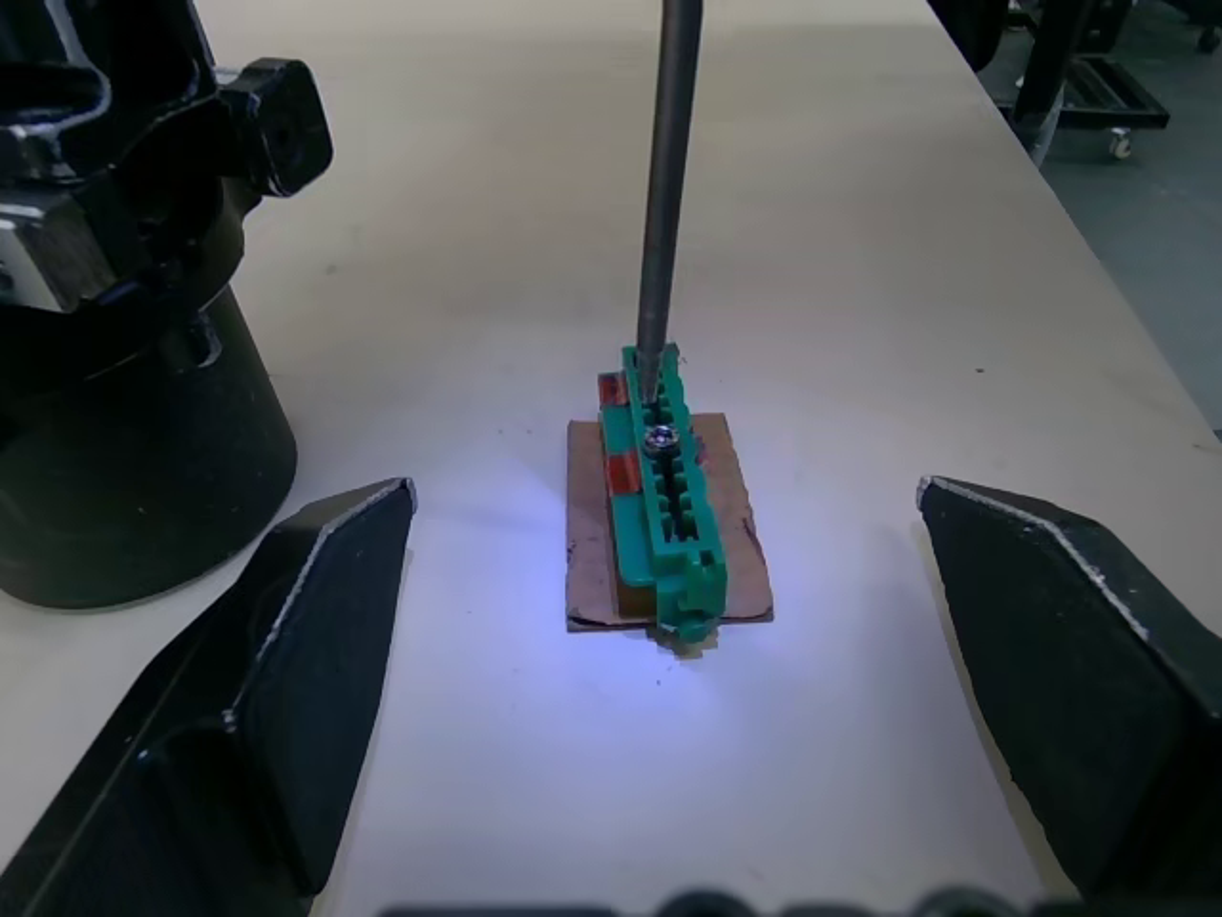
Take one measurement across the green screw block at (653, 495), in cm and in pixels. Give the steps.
True span ≈ 1.3 cm
Endpoints: (611, 503), (705, 487)
Apparent span = √((705 − 611)² + (503 − 487)²) = 95 px
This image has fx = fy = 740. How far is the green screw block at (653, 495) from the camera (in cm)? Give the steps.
Distance from the camera = focal length × true span ÷ apparent span = 740 × 1.3 ÷ 95 = 10.1 cm
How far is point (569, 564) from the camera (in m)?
0.103
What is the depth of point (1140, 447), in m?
0.116
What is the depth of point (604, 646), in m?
0.096
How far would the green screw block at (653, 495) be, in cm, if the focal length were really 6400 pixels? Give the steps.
Distance from the camera = focal length × true span ÷ apparent span = 6400 × 1.3 ÷ 95 = 87.6 cm
